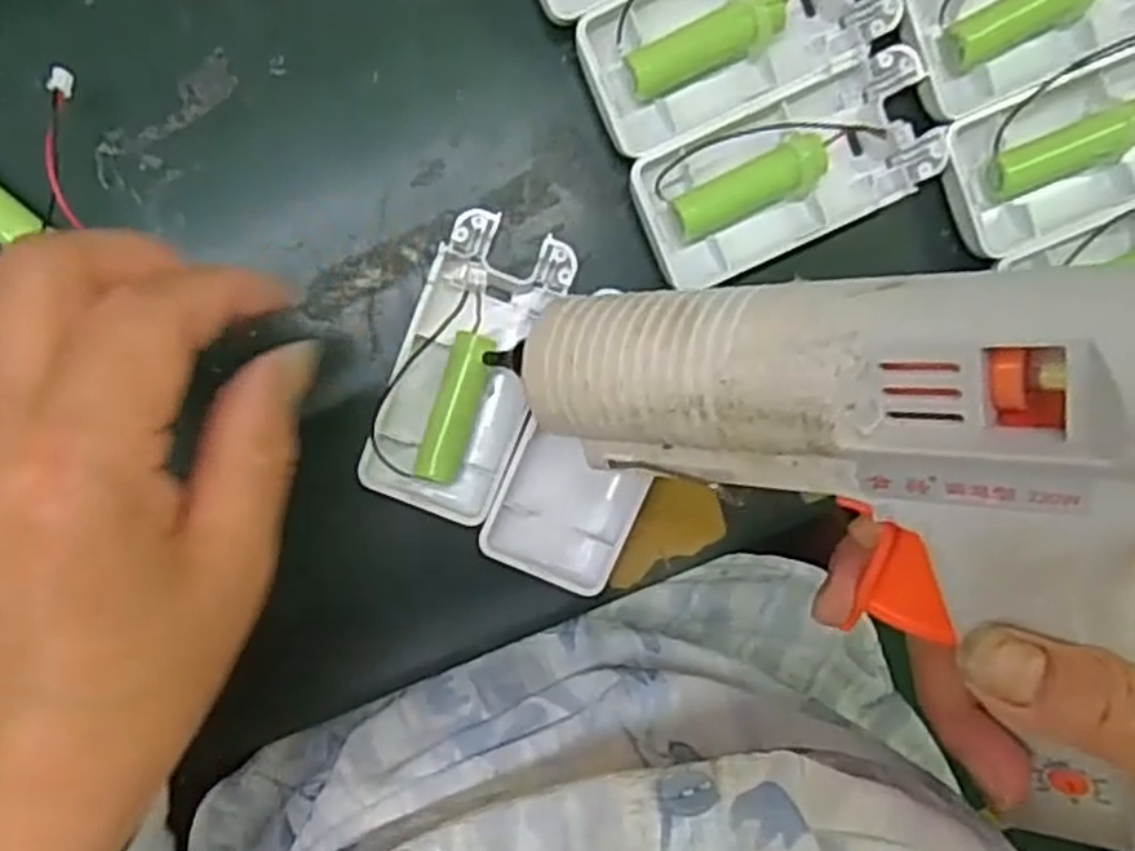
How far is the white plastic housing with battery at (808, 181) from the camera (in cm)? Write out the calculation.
Edges: (655, 259), (941, 130)
Physical size ≈ 10.1 cm
Apparent size = sqrt((941 - 655)^2 + (259 - 130)^2) = 314 px
Focal length ≈ 900 px
Depth = focal length * physical size / apparent size = 900 * 10.1 / 314 = 28.9 cm
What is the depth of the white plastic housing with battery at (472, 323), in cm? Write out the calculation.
Edges: (500, 213), (392, 500)
Physical size ≈ 10.2 cm
Apparent size = sqrt((500 - 392)^2 + (500 - 213)^2) = 307 px
Depth = focal length * physical size / apparent size = 900 * 10.2 / 307 = 29.9 cm
